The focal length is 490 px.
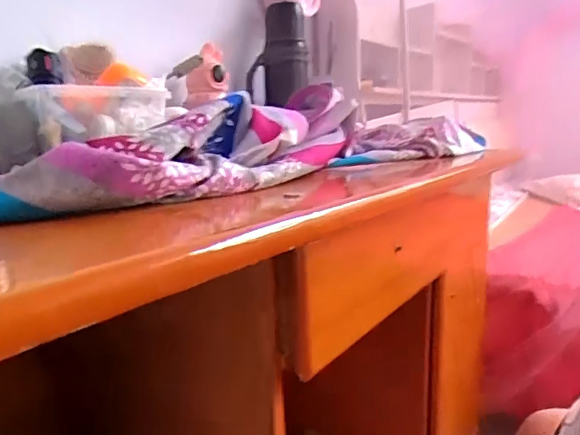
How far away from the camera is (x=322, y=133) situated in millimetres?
702

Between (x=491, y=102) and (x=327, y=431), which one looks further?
(x=491, y=102)

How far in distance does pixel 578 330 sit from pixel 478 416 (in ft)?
0.89

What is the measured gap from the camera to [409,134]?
84.4 cm

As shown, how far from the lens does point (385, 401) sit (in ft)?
3.34

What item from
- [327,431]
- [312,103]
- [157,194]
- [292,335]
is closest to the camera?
[157,194]

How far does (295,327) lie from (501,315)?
2.424 ft

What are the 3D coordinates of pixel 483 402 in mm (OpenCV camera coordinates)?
(417, 404, 1078)

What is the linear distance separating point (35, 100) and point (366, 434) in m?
0.88

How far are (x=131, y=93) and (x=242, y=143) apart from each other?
23.8cm

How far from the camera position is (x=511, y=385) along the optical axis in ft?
3.48

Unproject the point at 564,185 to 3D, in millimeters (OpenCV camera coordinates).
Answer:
(1143, -126, 2188)

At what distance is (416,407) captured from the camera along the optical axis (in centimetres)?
103.0

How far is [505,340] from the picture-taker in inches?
41.49

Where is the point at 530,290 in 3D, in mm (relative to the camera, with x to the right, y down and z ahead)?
(487, 152, 1042)

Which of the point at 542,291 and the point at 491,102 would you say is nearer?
the point at 542,291

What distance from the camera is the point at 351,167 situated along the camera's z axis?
0.76m

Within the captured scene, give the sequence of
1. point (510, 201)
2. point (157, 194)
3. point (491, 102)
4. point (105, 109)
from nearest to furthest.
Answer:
point (157, 194), point (105, 109), point (510, 201), point (491, 102)

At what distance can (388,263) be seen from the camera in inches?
22.74

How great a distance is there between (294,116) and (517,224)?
1.64 m

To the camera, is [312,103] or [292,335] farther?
[312,103]

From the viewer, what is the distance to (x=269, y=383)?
469mm

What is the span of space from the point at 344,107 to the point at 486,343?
0.64 m
